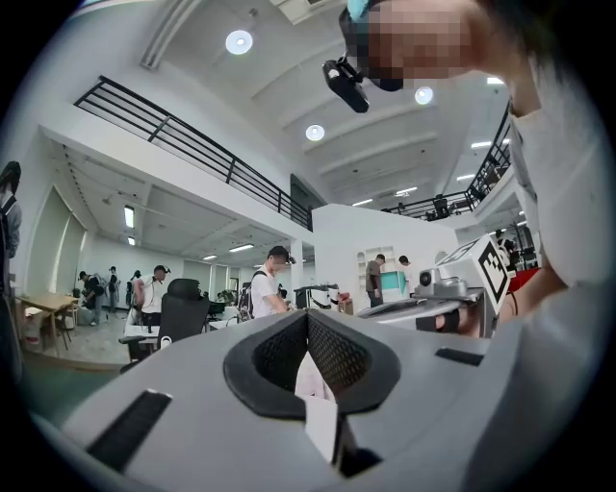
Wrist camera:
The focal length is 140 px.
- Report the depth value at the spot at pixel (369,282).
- I'd estimate 3.4 m.
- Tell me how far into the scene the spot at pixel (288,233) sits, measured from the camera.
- The depth is 3.7 m.
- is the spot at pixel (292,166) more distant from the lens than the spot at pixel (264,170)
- yep
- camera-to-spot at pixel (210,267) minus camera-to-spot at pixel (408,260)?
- 2.5 m more distance.
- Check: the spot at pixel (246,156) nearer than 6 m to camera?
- yep
